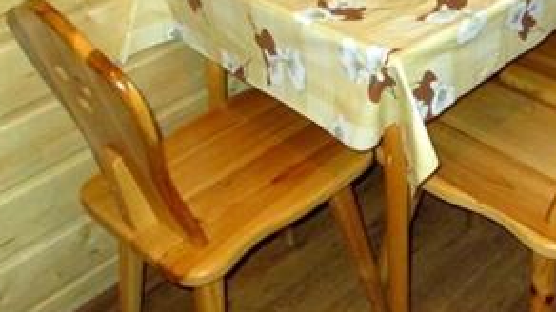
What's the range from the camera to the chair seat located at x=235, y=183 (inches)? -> 74.0 in
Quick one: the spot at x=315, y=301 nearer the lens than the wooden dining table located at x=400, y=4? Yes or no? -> No
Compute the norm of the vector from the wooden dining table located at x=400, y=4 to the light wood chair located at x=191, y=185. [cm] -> 51.8 cm
